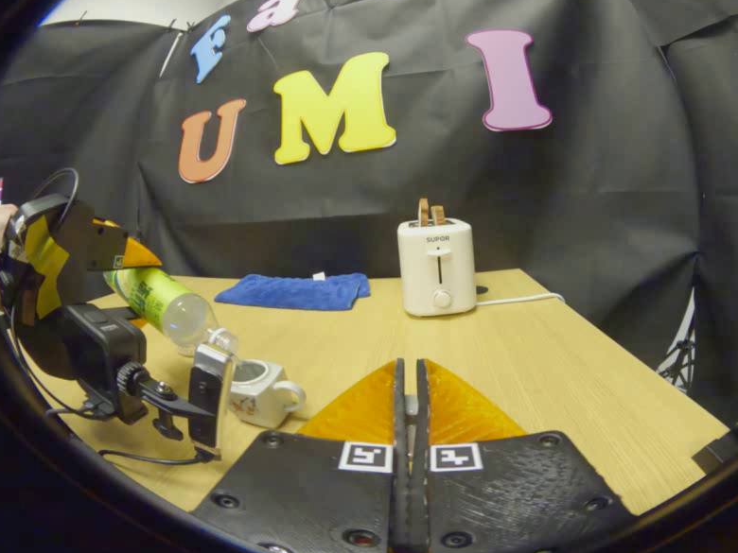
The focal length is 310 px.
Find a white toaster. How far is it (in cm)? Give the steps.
Location: (435, 244)
Opposite edges: (400, 269), (473, 264)
Span in pixels = sqrt((473 - 400)^2 + (269 - 264)^2) = 73 px
True span ≈ 12.0 cm
Depth = focal length * true span / span in pixels = 310 * 12.0 / 73 = 51.0 cm
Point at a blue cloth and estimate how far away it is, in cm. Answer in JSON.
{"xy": [263, 291], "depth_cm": 66.9}
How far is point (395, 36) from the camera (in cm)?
67.8
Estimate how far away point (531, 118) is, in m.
0.619
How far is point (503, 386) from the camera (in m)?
0.282
